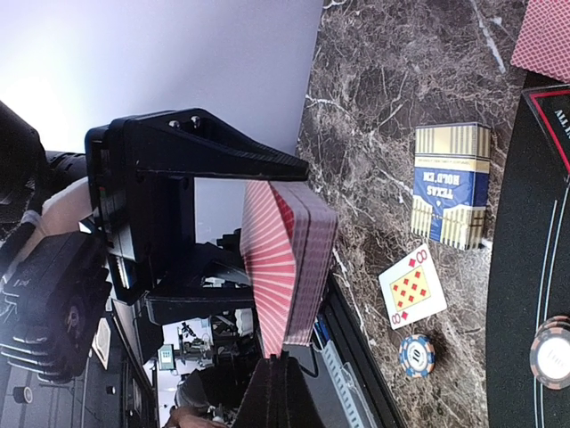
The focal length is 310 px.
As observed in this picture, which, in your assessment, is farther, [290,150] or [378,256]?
[290,150]

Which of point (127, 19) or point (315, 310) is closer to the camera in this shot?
point (315, 310)

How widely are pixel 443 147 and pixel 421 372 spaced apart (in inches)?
7.49

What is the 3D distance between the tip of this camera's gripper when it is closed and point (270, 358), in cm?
0.8

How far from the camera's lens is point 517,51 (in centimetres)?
13.5

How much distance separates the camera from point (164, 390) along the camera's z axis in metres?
3.368

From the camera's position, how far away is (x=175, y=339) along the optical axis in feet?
10.572

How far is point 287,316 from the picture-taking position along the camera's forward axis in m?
0.110

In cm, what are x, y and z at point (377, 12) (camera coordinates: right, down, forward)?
(11.7, -23.5, 29.0)

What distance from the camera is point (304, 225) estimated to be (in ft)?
0.330

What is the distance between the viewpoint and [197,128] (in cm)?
14.9

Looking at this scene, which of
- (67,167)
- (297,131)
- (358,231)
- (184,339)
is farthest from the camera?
(184,339)

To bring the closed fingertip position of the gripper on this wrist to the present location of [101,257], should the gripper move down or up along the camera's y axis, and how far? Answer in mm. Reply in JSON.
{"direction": "up", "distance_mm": 35}

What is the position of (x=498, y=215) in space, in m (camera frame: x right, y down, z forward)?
(0.154, 0.001, 0.174)

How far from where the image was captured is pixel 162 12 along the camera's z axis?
0.405 meters

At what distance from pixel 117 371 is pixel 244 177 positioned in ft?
18.936

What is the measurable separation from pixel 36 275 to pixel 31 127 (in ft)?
0.398

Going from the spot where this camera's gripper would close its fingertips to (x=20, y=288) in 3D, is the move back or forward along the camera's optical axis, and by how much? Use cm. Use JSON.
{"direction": "back", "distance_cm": 2.5}

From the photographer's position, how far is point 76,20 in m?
0.364

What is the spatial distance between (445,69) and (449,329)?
21.9cm

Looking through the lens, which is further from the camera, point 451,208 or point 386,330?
point 386,330

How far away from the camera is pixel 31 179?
139 millimetres

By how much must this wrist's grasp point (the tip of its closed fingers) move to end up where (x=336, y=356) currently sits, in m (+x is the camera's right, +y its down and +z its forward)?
(0.087, 0.157, 0.319)

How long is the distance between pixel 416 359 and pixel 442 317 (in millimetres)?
44

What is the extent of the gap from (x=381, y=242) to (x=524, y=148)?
190 millimetres

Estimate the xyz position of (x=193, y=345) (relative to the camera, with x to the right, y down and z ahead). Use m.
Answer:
(-0.946, 1.486, 3.168)

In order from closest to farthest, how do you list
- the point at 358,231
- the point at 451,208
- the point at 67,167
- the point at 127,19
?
the point at 67,167 → the point at 451,208 → the point at 358,231 → the point at 127,19
